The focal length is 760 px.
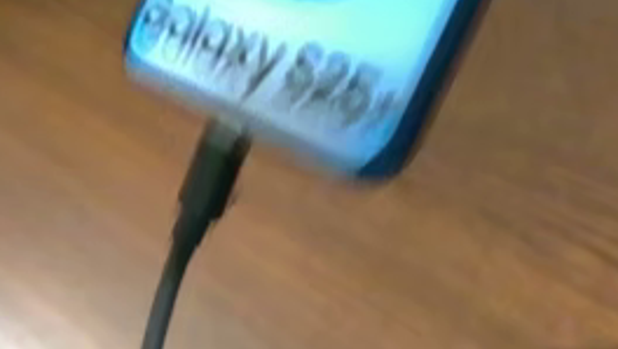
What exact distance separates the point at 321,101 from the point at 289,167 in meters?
0.302

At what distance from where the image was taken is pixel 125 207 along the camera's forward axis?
47.3cm

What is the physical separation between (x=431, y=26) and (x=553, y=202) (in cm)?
26.3

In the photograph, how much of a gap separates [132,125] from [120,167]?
3.1 cm

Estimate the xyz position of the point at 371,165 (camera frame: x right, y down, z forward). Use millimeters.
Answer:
(10, -2, 132)

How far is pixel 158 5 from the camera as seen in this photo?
0.543ft

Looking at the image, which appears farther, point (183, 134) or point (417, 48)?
point (183, 134)

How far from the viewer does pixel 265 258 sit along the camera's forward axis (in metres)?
0.419

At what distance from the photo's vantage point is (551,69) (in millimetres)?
403

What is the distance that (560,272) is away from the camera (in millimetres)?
358

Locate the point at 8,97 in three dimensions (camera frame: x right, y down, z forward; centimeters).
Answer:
(-23.4, -6.0, 56.8)

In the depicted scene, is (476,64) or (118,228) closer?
(476,64)

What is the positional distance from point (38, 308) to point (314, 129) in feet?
1.242

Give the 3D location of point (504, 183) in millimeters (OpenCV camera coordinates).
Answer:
(95, 4, 387)

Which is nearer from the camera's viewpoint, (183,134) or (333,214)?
(333,214)

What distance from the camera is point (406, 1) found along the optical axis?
0.438 feet

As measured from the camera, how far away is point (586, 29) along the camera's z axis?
406mm

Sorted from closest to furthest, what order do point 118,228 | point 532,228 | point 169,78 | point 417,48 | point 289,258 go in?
1. point 417,48
2. point 169,78
3. point 532,228
4. point 289,258
5. point 118,228

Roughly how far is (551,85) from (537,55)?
2.0 centimetres

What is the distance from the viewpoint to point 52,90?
55.1 cm

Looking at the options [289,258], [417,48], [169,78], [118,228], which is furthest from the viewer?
[118,228]

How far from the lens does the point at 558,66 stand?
40.3cm

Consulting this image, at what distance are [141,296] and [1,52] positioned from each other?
280 millimetres
